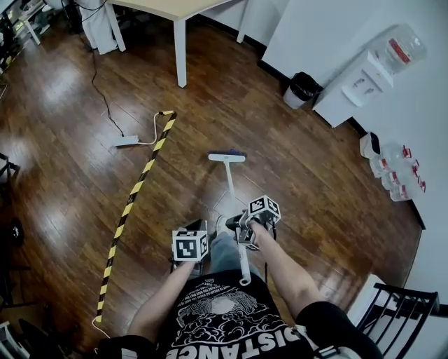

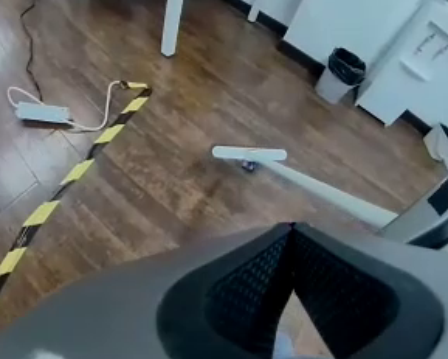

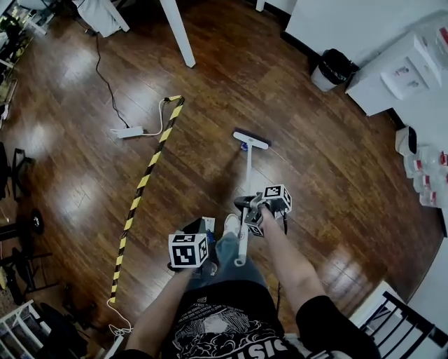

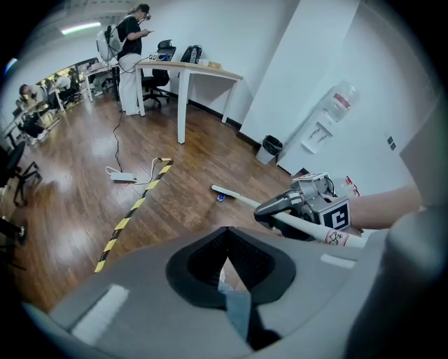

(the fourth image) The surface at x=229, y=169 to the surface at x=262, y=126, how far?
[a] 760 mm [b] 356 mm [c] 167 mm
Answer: [a]
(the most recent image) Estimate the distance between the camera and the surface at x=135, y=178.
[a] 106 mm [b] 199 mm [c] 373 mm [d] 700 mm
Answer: [d]
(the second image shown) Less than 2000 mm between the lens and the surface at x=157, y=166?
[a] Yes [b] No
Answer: [a]
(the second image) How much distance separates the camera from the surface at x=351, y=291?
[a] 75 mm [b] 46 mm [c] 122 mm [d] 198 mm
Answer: [a]
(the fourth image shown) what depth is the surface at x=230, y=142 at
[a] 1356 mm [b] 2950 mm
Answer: [a]
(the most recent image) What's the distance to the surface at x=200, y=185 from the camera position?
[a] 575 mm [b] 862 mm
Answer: [b]
